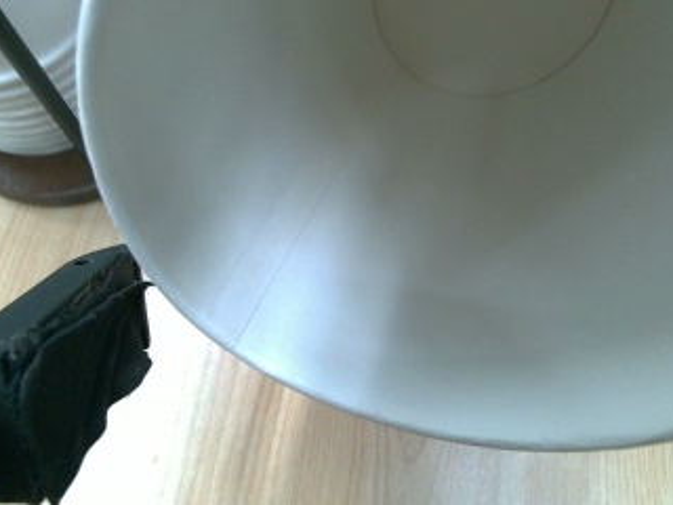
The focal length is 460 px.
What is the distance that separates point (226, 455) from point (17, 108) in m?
0.149

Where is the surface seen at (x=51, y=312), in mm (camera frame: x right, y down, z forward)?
(-43, 9, 68)

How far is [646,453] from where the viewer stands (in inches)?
7.46

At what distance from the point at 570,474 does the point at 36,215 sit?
24.6 centimetres

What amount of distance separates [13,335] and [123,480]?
0.130 metres

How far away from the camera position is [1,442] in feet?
0.197

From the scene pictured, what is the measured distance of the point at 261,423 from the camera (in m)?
0.176

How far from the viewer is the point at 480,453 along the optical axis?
18.2 centimetres

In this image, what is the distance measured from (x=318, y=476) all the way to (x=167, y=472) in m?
0.056

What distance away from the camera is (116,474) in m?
0.165

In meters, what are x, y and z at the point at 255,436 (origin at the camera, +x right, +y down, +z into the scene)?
(-0.031, 0.071, 0.175)

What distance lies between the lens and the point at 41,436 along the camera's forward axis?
0.064 metres

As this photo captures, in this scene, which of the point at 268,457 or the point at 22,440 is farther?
the point at 268,457

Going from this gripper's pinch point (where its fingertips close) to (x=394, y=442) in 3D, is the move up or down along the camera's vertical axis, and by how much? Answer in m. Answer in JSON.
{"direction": "down", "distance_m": 0.073}

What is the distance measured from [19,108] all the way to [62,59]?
0.025 m

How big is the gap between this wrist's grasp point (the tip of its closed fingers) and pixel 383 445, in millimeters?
100

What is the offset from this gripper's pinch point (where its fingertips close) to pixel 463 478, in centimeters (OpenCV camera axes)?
(4.3, 8.6, 6.7)

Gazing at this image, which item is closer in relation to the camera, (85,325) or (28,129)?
(85,325)

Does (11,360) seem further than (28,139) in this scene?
No

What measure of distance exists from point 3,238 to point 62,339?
0.159 metres

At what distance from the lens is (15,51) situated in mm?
122

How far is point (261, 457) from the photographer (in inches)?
6.79

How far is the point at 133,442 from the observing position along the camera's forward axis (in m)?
0.169

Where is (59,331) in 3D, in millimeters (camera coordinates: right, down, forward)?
(-41, 12, 67)

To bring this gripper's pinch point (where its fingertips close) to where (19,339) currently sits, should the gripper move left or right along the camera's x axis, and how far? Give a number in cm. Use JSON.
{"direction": "left", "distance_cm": 5.1}
